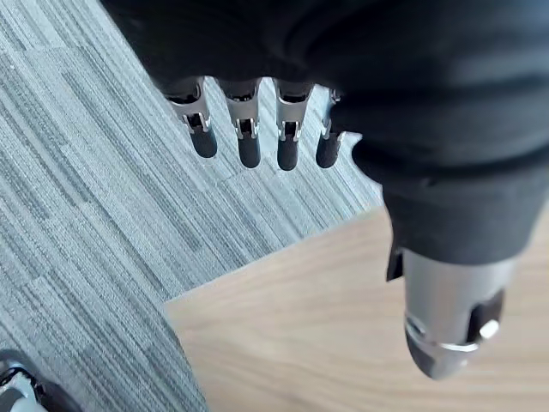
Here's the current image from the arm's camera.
<question>What distance separates the surface at 233,313 from the camera?</question>
<answer>11.7 inches</answer>
<question>From where this photo was taken, how far away is the surface at 413,397?</question>
<answer>6.3 inches</answer>
<question>Which one is deeper in the image, the surface at 48,197 or the surface at 379,371?</question>
<answer>the surface at 48,197</answer>
<question>Tell me the distance from the viewpoint to the surface at 281,333.</question>
<answer>9.5 inches</answer>
<question>Distance between the surface at 413,397 and the surface at 281,333 please</question>
<answer>4.5 inches</answer>
<question>How far is the surface at 48,197 away from the surface at 237,381?</question>
<answer>19.5 inches</answer>
<question>Find the depth of the surface at 237,381.</question>
<answer>13.7 inches</answer>
<question>I need the actual distance from the surface at 85,329 to the surface at 379,371, not the on-screen one.</question>
<answer>20.7 inches</answer>
